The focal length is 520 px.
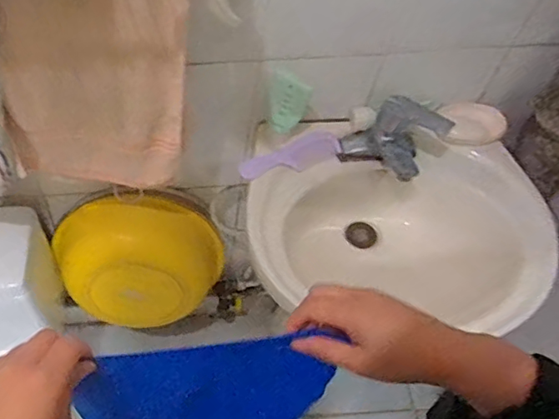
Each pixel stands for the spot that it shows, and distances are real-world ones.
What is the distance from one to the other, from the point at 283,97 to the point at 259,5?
14.5cm

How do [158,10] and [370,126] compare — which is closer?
[158,10]

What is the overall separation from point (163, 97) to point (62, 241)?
446 mm

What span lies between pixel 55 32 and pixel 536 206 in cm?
75.3

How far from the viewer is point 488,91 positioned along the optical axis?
0.959 meters

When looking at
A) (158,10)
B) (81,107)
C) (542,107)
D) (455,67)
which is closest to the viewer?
(158,10)

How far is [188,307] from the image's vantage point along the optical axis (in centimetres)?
110.8

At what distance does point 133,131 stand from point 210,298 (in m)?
0.694

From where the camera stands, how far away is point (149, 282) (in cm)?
103.9

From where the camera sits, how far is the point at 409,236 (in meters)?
0.976

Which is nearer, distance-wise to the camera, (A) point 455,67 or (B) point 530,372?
(B) point 530,372

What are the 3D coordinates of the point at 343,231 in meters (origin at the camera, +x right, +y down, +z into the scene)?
(0.109, 0.045, 1.006)

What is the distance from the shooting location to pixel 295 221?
1.011 metres

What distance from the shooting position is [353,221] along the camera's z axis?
3.293 feet

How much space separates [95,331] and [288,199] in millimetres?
730

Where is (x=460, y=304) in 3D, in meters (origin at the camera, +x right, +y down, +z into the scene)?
(0.295, 0.166, 0.939)

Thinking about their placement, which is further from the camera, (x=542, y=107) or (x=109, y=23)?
(x=542, y=107)

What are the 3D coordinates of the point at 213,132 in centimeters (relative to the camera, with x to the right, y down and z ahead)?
(-12.2, -13.2, 93.0)

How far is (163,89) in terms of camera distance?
695 mm

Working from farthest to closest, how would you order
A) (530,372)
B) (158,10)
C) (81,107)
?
(81,107) → (158,10) → (530,372)

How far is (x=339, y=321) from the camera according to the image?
41.1 centimetres

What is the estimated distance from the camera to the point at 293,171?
88.3 centimetres

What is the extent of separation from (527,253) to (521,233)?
3.3 centimetres
